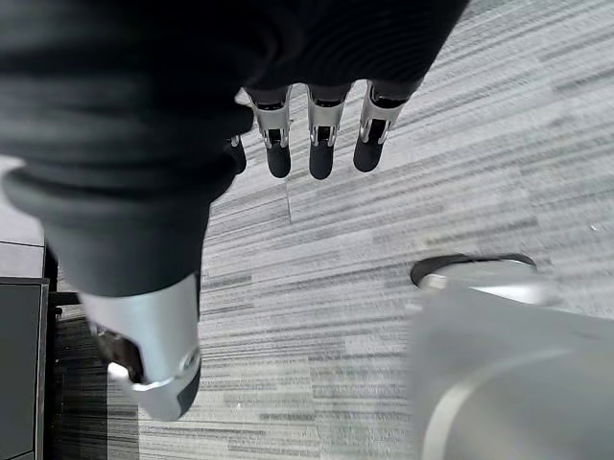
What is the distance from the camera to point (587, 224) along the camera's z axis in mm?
461

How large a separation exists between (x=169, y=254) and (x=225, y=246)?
2.342 ft

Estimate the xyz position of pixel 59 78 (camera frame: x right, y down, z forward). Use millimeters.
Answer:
(-37, -27, 48)

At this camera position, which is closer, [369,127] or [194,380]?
[194,380]

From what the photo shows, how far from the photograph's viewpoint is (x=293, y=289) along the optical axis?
2.191ft

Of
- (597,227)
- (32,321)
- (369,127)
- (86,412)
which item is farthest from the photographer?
(86,412)

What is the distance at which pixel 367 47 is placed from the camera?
0.076m

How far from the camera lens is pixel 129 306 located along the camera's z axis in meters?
0.071

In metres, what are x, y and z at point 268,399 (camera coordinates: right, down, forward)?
(-0.053, 0.336, 0.662)

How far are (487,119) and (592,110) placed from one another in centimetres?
14.6

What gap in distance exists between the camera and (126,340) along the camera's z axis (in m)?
0.077

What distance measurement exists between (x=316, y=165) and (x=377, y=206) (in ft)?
1.437

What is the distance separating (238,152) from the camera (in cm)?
12.1

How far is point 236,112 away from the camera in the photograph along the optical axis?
70 millimetres

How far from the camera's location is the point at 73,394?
3.159ft

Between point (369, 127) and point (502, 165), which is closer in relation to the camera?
point (369, 127)

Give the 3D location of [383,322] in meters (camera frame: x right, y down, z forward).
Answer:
(0.172, 0.147, 0.574)

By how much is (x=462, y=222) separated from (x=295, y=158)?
381mm

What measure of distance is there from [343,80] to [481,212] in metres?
0.537

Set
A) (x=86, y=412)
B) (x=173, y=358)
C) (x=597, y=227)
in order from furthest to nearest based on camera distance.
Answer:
(x=86, y=412), (x=597, y=227), (x=173, y=358)

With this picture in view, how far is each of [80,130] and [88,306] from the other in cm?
4.1

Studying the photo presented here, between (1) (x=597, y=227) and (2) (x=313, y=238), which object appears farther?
(2) (x=313, y=238)

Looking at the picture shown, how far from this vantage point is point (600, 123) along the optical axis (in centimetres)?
46.9
